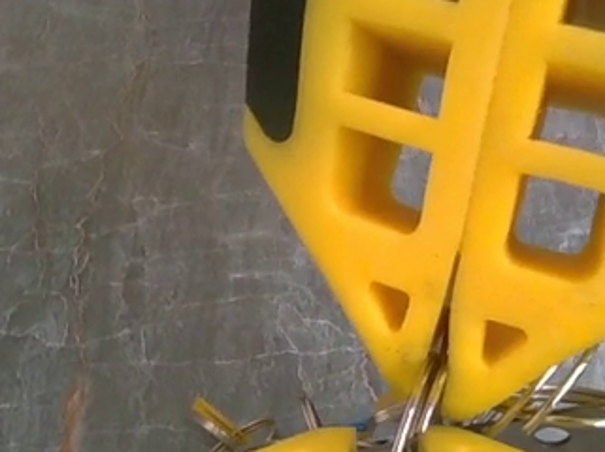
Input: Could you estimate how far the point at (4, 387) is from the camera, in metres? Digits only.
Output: 0.220
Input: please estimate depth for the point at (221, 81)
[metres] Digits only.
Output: 0.262
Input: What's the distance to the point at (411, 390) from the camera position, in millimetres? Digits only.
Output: 89
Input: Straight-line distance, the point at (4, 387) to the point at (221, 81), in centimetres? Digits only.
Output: 11.8
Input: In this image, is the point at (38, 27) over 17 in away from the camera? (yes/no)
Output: No
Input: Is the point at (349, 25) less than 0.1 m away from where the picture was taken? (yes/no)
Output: Yes
